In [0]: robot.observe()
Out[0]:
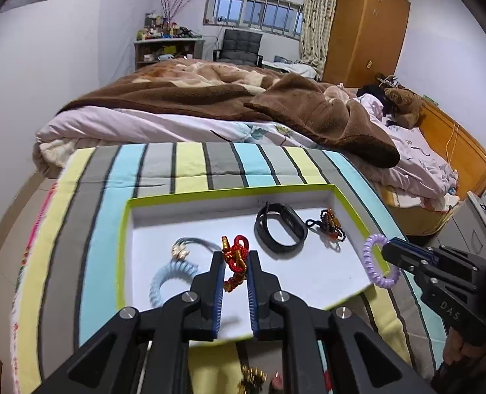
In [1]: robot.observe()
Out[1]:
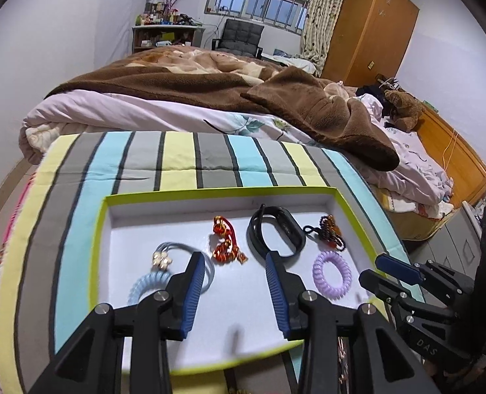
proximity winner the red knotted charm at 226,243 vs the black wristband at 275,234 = The red knotted charm.
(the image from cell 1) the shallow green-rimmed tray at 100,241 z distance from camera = 5.4 inches.
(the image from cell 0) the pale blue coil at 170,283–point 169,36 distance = 102.3 inches.
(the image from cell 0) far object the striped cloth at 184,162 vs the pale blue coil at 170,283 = The striped cloth.
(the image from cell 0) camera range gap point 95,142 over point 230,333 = 10.9 inches.
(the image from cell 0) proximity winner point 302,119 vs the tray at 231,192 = The tray at 231,192.
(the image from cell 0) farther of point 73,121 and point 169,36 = Point 169,36.
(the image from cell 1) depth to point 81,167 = 8.1 inches.
